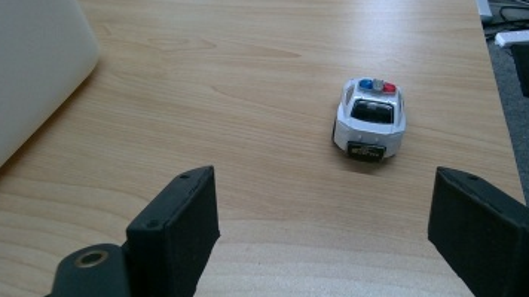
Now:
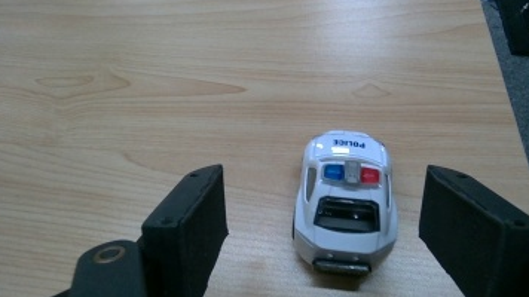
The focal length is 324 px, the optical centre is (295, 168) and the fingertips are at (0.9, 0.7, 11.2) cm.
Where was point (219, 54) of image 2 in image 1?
[281, 33]
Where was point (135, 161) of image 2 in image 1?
[220, 91]
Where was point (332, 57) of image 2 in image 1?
[364, 40]
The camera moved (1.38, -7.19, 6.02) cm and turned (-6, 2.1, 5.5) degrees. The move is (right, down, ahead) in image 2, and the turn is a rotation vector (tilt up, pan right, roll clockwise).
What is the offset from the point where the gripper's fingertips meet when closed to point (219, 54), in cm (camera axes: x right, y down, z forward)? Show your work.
Match in image 1: (281, 33)
Lens distortion: small
Corrected for the turn = (281, 33) rotated by (6, -2.1, -5.5) degrees = (253, -7)
Parallax in y = -7 - 54 = -61 px
Pixels from centre = -7 - 168 = -175 px
Depth = (focal length · move down - pixels from centre · move ahead) / parallax = (324 · (-7.19) - (-175) · 6.02) / (-61) = (-2329.56 - (-1053.5)) / (-61) = -1276.06 / (-61) = 20.9 cm
Right of the camera = (x - centre x) · depth / focal length = (219 - 295) · 20.9 / 324 = -4.9 cm
Down from the camera = (y - centre y) · depth / focal length = (54 - 168) · 20.9 / 324 = -7.4 cm
Offset = (right, down, depth) - fingertips = (-4.9, -7.4, 20.9) - (0.9, 0.7, 11.2) = (-5.8, -8.1, 9.7) cm
Would the fingertips close on that exact spot? no
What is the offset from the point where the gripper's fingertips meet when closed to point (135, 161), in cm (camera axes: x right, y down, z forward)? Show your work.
Match in image 1: (220, 91)
Lens distortion: small
Corrected for the turn = (220, 91) rotated by (6, -2.1, -5.5) degrees = (196, 62)
Parallax in y = 62 - 161 = -99 px
Pixels from centre = 62 - 168 = -106 px
Depth = (focal length · move down - pixels from centre · move ahead) / parallax = (324 · (-7.19) - (-106) · 6.02) / (-99) = (-2329.56 - (-638.12)) / (-99) = -1691.44 / (-99) = 17.1 cm
Right of the camera = (x - centre x) · depth / focal length = (135 - 295) · 17.1 / 324 = -8.4 cm
Down from the camera = (y - centre y) · depth / focal length = (161 - 168) · 17.1 / 324 = -0.4 cm
Offset = (right, down, depth) - fingertips = (-8.4, -0.4, 17.1) - (0.9, 0.7, 11.2) = (-9.3, -1.1, 5.9) cm
Would the fingertips close on that exact spot? no
